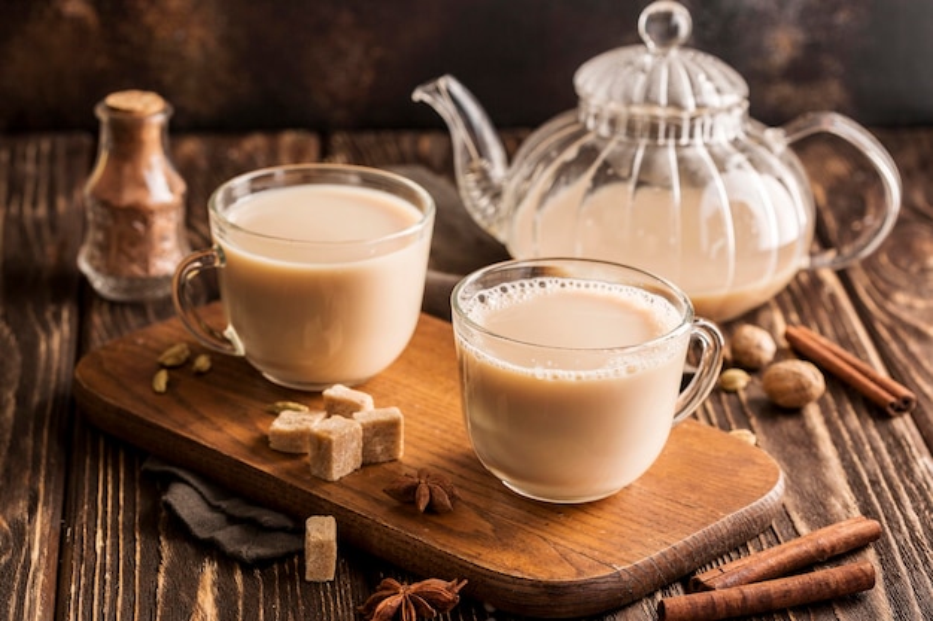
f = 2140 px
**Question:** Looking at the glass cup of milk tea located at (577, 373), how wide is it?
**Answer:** 0.089m

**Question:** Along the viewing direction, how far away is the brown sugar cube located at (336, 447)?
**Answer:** 0.812m

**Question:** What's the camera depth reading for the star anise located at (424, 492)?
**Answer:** 0.796m

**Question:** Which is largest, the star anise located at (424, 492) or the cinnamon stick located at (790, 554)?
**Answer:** the cinnamon stick

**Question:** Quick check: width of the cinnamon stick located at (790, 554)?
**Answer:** 0.010m

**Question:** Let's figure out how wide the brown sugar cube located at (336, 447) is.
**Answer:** 0.021m

